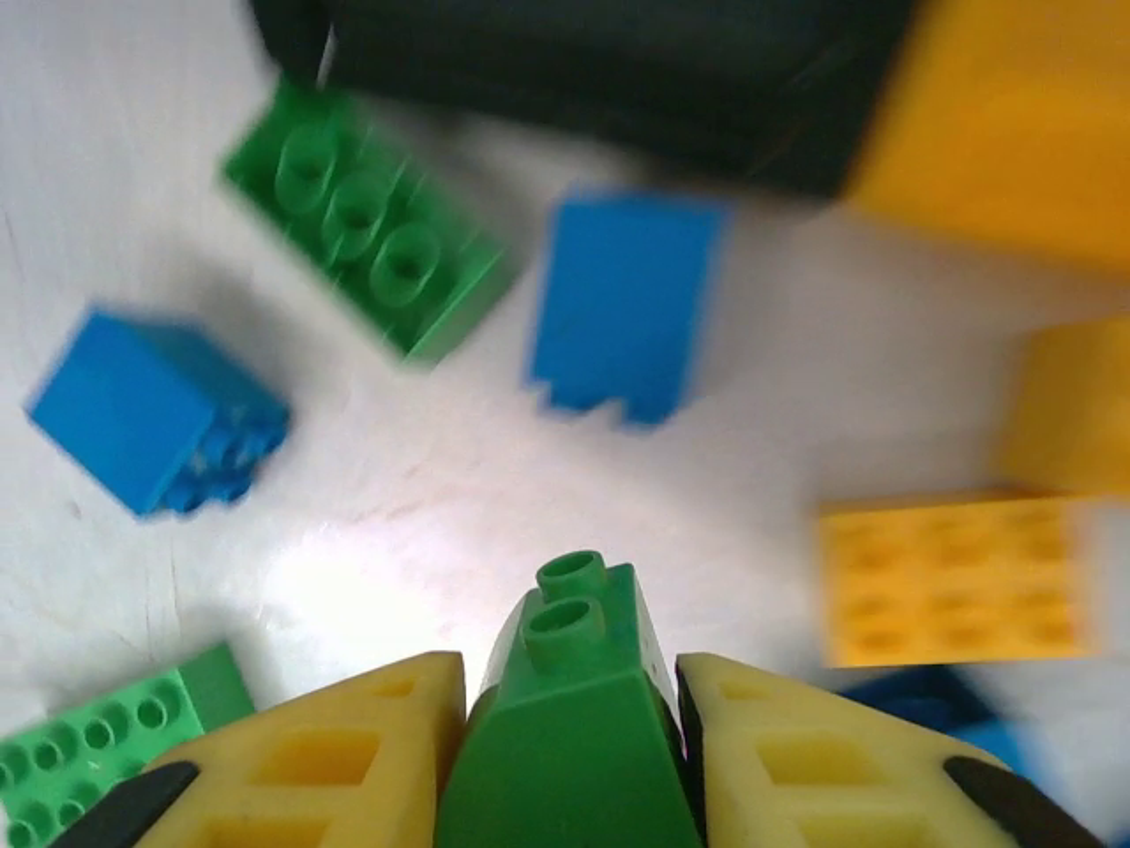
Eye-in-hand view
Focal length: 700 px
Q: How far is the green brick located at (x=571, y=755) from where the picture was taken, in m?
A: about 0.068 meters
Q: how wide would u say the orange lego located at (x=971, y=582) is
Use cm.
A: about 3.2 centimeters
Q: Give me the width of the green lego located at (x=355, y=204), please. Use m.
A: about 0.031 meters
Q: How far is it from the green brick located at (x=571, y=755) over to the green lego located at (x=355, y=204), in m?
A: about 0.129 meters
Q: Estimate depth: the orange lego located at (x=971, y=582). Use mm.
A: about 137 millimeters
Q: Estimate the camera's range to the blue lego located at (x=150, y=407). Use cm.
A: about 15.2 centimeters
